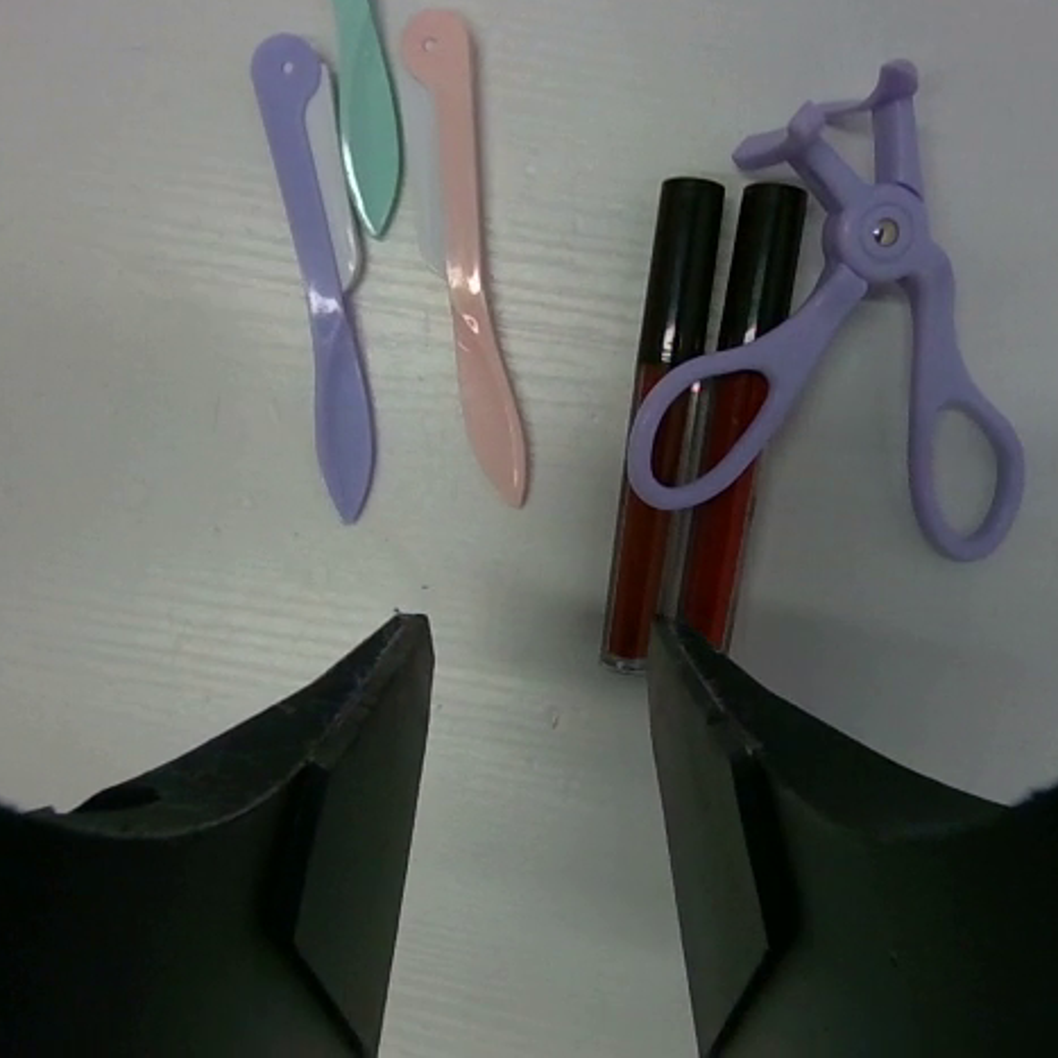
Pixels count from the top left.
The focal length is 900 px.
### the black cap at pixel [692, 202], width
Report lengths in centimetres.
I'd estimate 1.2 centimetres.

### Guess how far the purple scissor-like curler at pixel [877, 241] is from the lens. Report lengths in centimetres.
17.1 centimetres, roughly.

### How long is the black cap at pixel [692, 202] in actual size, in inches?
I'd guess 1.4 inches.

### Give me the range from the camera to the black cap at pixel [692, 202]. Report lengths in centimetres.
Around 17.5 centimetres.

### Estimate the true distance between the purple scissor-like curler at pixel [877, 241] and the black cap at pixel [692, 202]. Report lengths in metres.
Around 0.036 metres.

